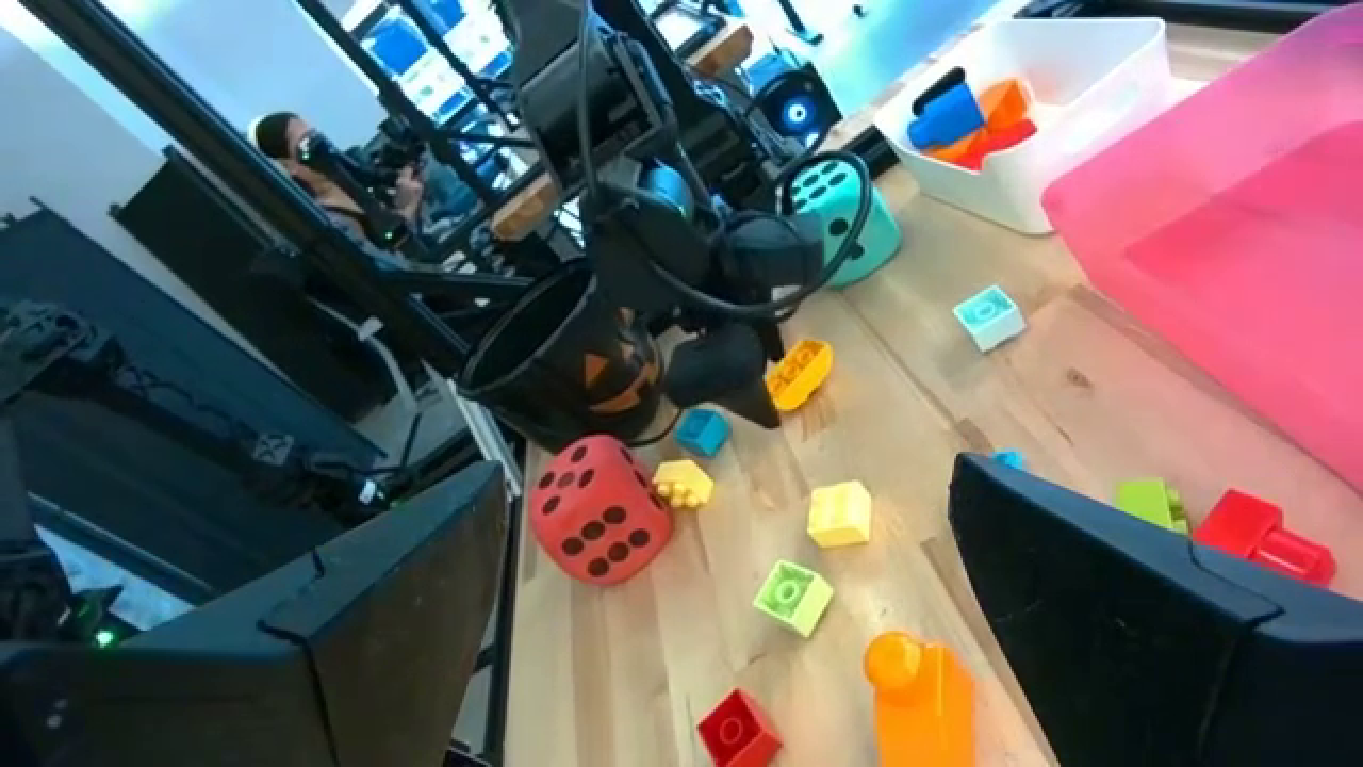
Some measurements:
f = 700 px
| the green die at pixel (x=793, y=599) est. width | 37 millimetres |
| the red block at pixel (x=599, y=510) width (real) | 92 millimetres |
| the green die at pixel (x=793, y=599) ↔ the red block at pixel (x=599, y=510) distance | 159 millimetres |
